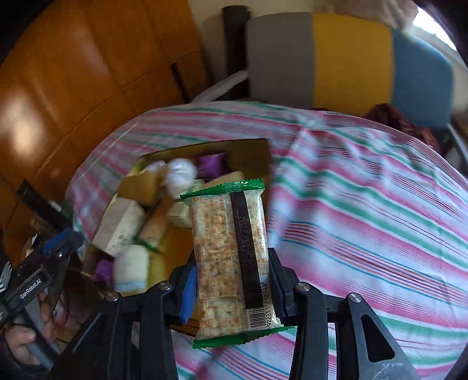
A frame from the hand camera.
The physical width of the cracker pack at pixel (232,257) comes out to 0.044 metres.
